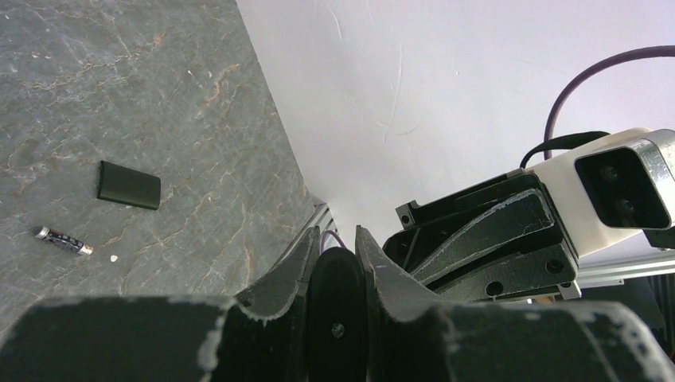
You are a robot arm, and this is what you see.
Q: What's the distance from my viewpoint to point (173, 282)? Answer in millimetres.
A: 382 millimetres
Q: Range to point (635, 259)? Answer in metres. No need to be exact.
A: 0.73 metres
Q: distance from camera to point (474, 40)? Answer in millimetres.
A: 647 millimetres
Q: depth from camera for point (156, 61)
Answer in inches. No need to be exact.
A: 17 inches
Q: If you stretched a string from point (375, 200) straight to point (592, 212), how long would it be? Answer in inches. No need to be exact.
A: 25 inches
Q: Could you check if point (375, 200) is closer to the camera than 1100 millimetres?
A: yes
